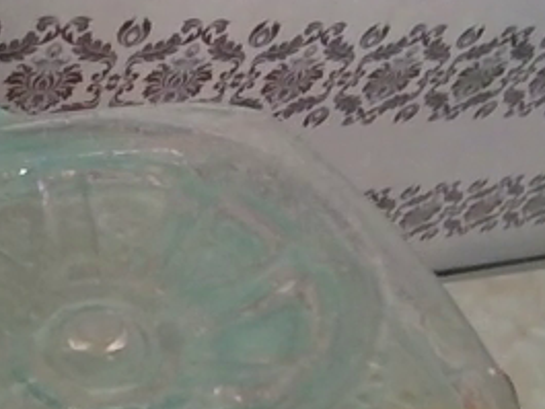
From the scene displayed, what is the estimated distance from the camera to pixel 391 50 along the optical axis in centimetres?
38.7

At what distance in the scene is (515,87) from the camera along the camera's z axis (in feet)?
1.54

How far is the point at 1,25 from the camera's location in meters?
0.27

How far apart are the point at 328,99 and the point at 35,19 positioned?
0.550 ft

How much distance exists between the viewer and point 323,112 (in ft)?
1.34

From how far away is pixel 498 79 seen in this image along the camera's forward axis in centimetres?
45.3

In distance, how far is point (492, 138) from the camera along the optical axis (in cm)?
51.4

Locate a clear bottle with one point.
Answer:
(114, 362)

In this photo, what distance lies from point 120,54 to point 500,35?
202 mm

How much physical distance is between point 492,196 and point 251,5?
0.32m

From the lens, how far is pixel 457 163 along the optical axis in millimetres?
523

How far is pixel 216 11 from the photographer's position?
31.1cm

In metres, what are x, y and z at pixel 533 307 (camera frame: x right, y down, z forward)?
(0.195, 0.077, 0.672)

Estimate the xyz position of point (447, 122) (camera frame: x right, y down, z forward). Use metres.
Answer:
(0.095, -0.046, 0.472)
